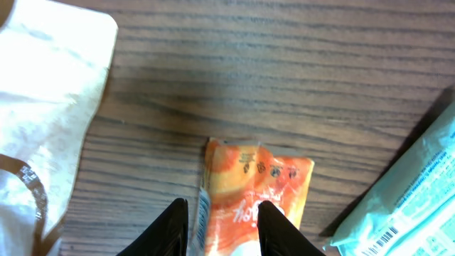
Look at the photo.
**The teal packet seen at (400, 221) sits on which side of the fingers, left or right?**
right

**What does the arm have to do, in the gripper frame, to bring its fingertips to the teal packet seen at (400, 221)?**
9.9 cm to the right, 3.1 cm down and 2.4 cm forward

